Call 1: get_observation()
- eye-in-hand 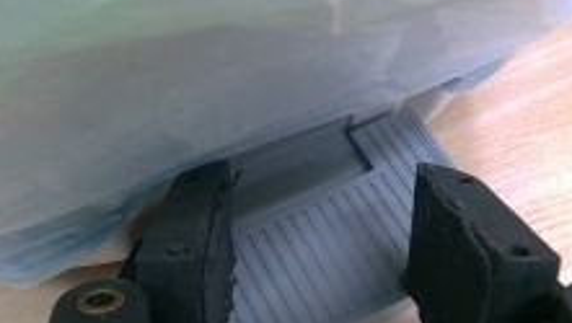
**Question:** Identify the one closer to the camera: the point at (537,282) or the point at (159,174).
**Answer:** The point at (537,282).

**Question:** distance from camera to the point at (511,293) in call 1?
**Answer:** Approx. 7.5 centimetres.

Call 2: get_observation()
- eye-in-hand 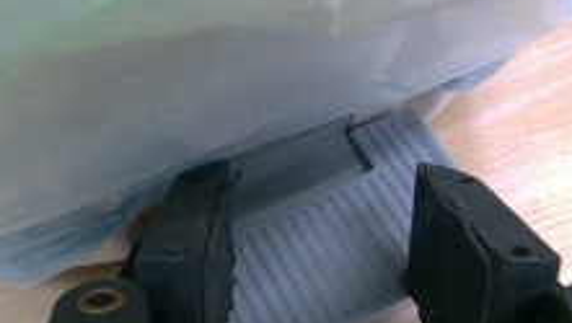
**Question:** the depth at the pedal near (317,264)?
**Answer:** Approx. 11.2 centimetres.

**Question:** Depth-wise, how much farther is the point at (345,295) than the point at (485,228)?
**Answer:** Approx. 2.7 centimetres.

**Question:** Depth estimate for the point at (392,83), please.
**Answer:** Approx. 10.2 centimetres.

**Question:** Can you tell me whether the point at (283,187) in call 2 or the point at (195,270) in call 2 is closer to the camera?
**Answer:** The point at (195,270) in call 2.

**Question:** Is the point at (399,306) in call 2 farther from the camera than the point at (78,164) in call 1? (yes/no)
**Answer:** Yes.

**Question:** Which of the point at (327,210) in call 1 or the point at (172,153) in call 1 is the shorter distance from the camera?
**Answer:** The point at (172,153) in call 1.

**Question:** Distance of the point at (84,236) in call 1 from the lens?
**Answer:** Approx. 10.5 centimetres.

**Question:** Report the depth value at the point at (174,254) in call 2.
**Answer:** Approx. 7.5 centimetres.

